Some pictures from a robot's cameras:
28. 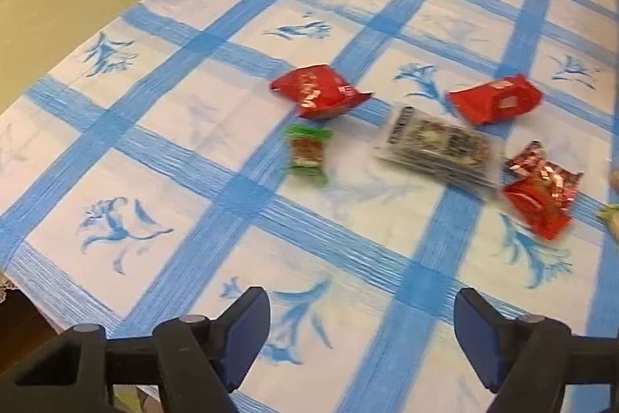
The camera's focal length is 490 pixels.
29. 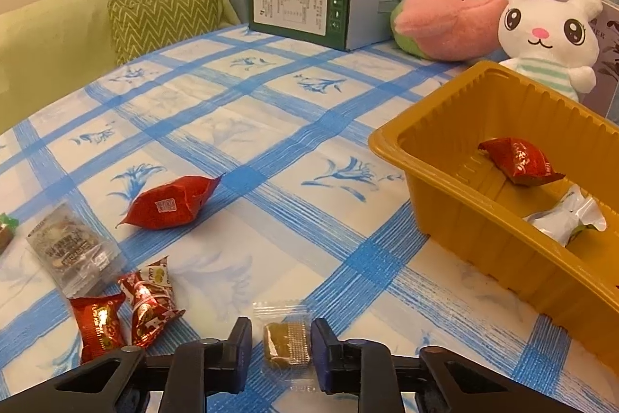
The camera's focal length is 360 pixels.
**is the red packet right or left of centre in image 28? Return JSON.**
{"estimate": "right"}

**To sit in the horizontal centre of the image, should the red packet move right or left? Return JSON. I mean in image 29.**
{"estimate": "right"}

